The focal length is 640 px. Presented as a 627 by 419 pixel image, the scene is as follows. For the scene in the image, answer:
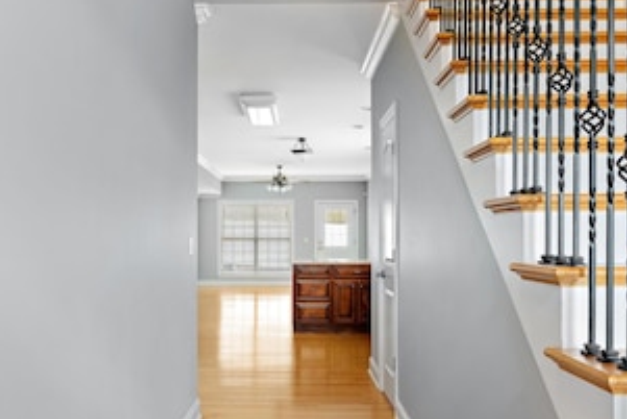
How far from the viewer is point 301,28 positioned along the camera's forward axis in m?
4.44

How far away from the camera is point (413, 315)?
11.9 ft

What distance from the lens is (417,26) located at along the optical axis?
3.15 metres

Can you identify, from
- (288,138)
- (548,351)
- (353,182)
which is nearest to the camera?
(548,351)

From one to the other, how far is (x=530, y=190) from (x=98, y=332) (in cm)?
136

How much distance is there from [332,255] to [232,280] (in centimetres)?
252

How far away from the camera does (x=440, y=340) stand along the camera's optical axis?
291cm

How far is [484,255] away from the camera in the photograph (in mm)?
2200

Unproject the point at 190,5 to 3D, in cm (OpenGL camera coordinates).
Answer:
(-72, 117, -378)

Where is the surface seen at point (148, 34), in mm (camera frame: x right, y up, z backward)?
(-699, 734, -2747)

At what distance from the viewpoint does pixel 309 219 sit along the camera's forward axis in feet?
50.3

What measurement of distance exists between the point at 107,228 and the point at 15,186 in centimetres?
67

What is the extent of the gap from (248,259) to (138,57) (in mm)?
13245

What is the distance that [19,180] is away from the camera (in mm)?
1461

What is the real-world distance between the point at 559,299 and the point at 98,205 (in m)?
1.37

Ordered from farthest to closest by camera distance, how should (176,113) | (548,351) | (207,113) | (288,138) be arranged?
(288,138) → (207,113) → (176,113) → (548,351)

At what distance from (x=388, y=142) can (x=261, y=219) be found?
36.5ft

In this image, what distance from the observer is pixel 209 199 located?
51.1 feet

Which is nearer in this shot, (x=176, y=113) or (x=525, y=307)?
(x=525, y=307)

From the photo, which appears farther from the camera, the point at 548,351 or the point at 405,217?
the point at 405,217

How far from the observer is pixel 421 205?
3.36m

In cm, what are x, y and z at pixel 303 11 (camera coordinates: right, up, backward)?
(-7, 124, -415)

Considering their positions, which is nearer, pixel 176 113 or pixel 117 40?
pixel 117 40
